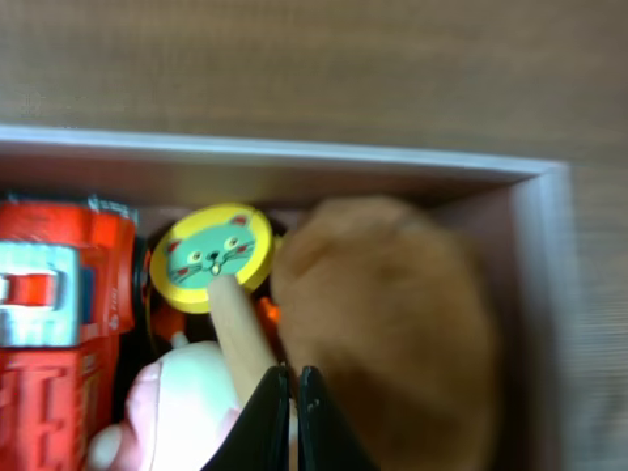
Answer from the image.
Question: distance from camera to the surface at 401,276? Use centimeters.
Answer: Its depth is about 13 centimeters.

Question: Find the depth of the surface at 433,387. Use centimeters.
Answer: It's 12 centimeters away.

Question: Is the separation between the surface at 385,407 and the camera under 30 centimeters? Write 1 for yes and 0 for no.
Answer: 1

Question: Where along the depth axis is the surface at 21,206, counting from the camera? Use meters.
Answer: Roughly 0.14 meters.

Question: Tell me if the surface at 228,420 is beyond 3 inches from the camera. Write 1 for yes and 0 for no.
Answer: 1

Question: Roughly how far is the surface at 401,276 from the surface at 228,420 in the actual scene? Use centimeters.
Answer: The distance is about 7 centimeters.

